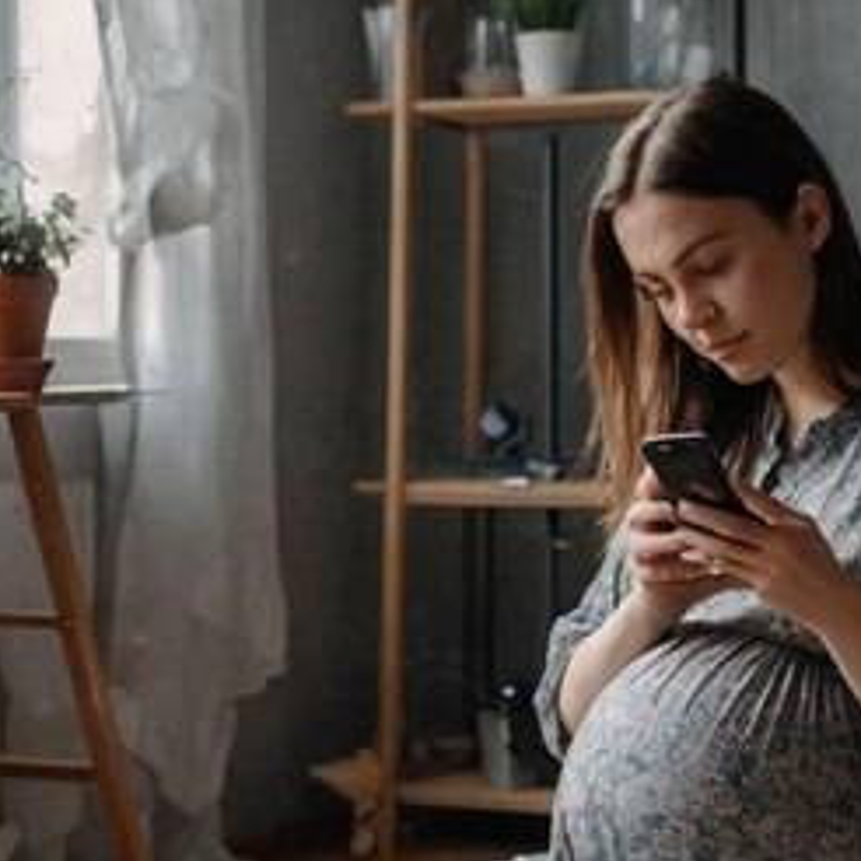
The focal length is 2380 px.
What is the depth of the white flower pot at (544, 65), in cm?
417.6
